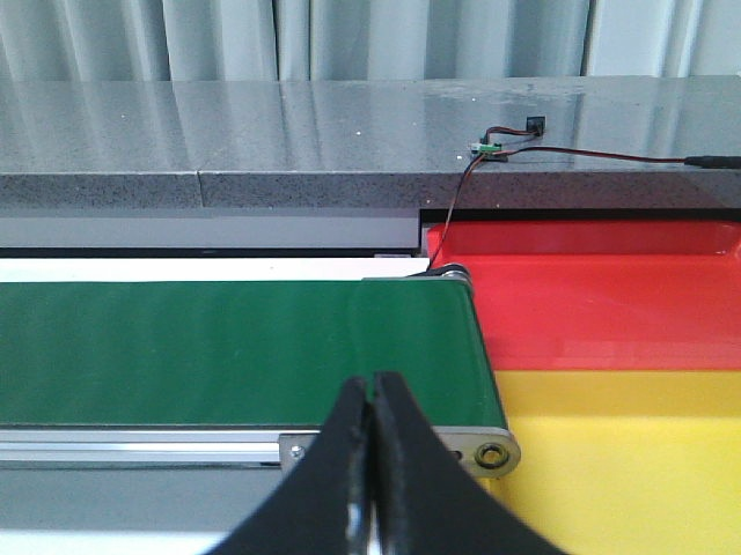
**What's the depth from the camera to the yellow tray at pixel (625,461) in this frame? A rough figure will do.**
Approximately 0.34 m

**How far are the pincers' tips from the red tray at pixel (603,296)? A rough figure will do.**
Approximately 0.45 m

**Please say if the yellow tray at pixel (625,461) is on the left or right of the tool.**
Right

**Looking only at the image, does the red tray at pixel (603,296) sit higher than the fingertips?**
Yes

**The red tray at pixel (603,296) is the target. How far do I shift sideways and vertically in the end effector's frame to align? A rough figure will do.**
0.21 m right; 0.14 m down

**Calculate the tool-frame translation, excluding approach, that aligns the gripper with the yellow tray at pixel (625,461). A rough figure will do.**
0.15 m right; 0.16 m down

